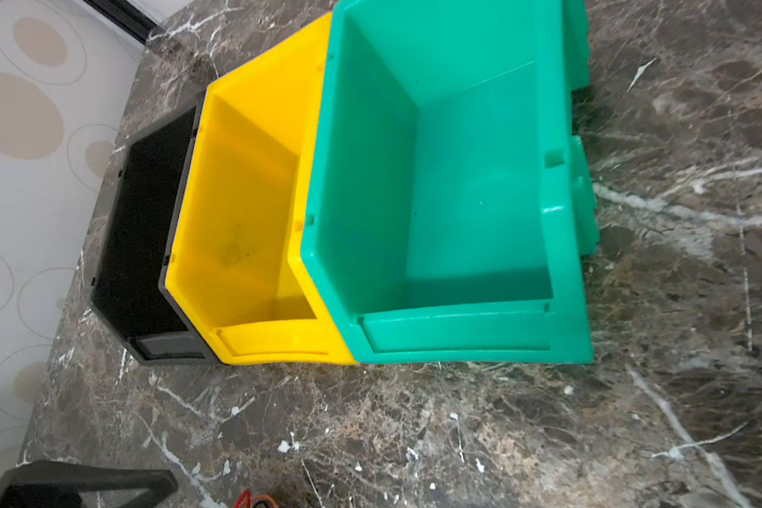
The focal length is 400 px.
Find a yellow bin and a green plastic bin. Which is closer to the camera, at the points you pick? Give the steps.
Yellow bin: at (238, 282), depth ≈ 28.3 cm
Green plastic bin: at (450, 215), depth ≈ 24.1 cm
Comparison: 24.1 < 28.3
Answer: green plastic bin
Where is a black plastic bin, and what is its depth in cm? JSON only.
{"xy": [131, 302], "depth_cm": 33.4}
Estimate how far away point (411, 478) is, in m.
0.221
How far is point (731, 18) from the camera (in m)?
0.187
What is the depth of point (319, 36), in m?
0.230
